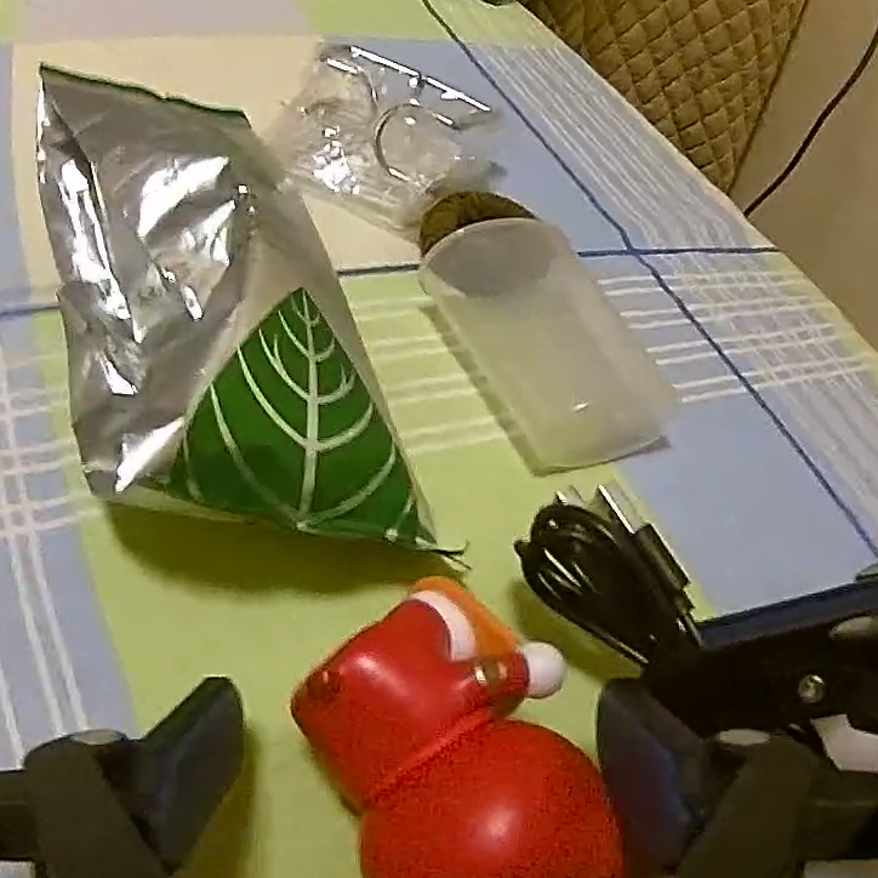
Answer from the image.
Query: If the aim is to nudge the red toy at pixel column 459, row 777 so it ends up nearer the foil pouch at pixel column 203, row 314, should the gripper contact the red toy at pixel column 459, row 777 on its right or left side from the camera's perspective?
Result: right
Query: From the camera's view, can you rule out the red toy at pixel column 459, row 777 being to the left of the foil pouch at pixel column 203, row 314?
Result: yes
